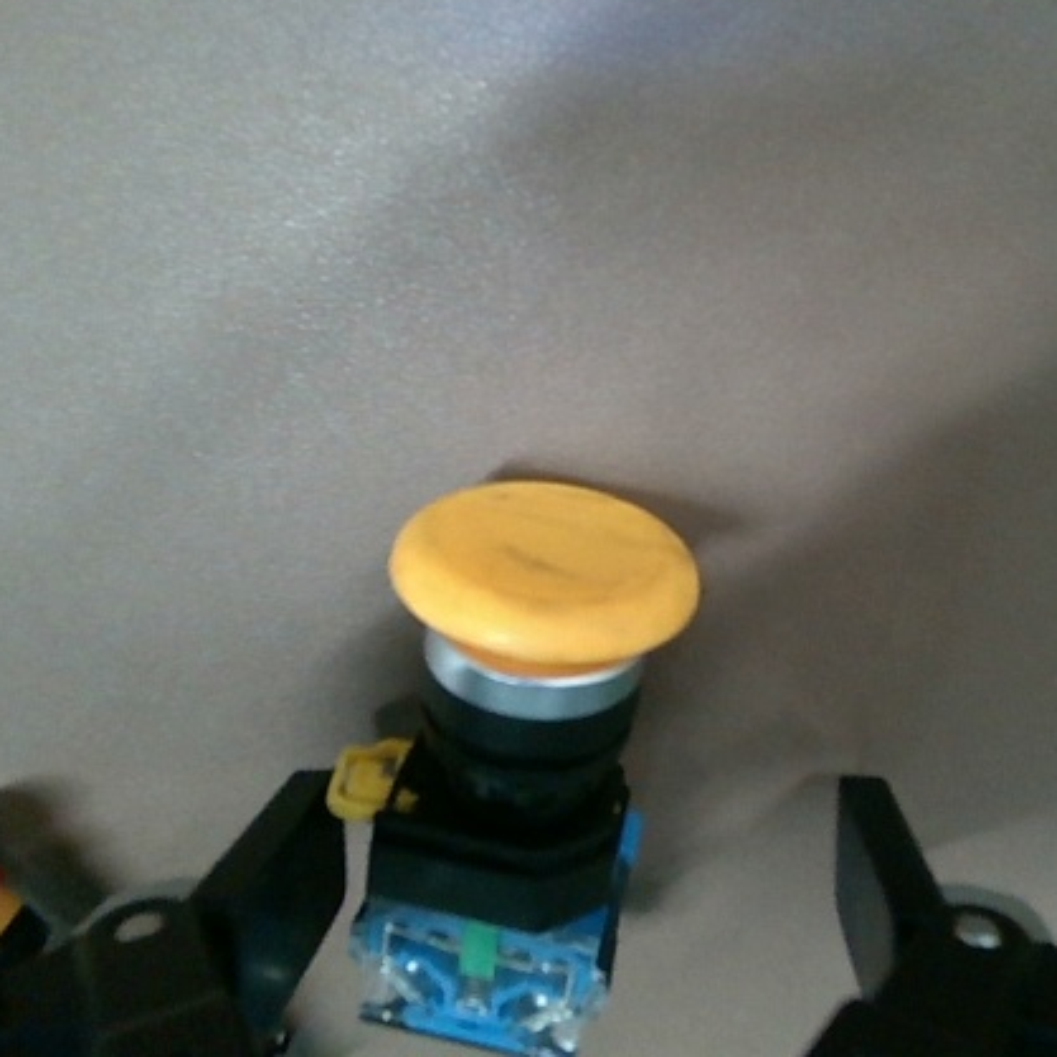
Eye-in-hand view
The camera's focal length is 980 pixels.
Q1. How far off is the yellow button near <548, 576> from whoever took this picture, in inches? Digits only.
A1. 4.8

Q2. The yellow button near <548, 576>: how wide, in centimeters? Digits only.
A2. 3.9

